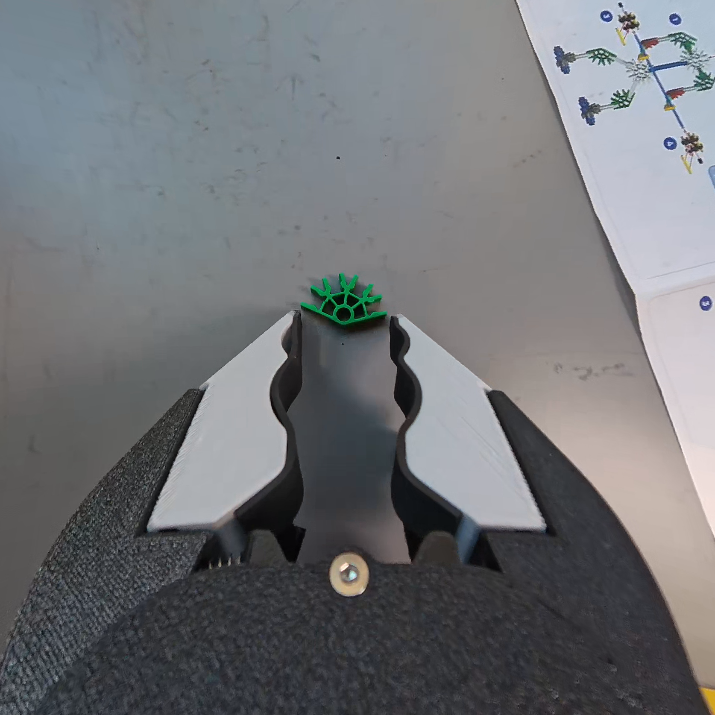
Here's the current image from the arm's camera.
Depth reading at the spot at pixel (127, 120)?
0.160 meters.
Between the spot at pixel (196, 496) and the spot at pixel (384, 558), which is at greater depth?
The spot at pixel (384, 558).
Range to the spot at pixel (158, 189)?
0.157 meters.
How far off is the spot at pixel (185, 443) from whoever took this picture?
0.077 meters.
